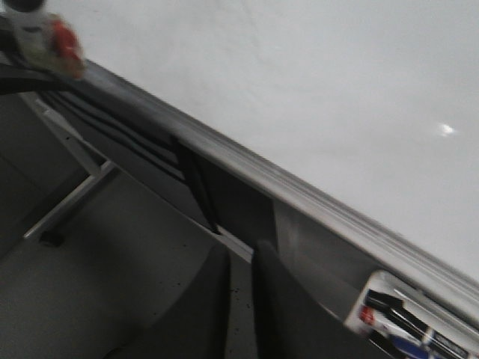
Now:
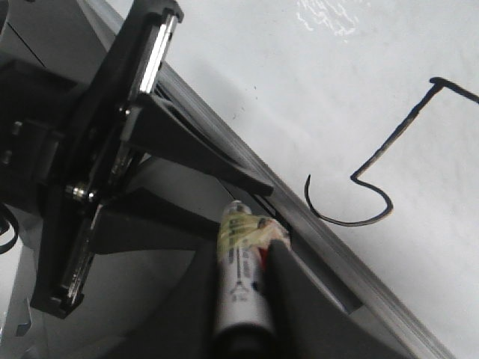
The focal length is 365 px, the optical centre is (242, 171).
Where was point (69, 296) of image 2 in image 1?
moved
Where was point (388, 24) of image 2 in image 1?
out of view
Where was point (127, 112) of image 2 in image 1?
out of view
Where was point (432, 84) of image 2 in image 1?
out of view
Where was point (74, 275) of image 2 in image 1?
moved
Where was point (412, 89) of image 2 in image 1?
out of view
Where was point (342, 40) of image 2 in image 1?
out of view
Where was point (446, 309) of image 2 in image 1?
[275, 132]
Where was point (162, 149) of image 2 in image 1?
moved
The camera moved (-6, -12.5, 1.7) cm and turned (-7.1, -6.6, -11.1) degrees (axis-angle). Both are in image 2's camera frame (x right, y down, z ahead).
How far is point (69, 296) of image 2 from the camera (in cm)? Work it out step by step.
Same point in image 1: it moved, so can't triangulate
Depth by eye ≈ 17.7 cm
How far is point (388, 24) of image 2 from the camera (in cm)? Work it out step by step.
Same point in image 1: out of view, so can't triangulate
Depth by eye ≈ 21.0 cm
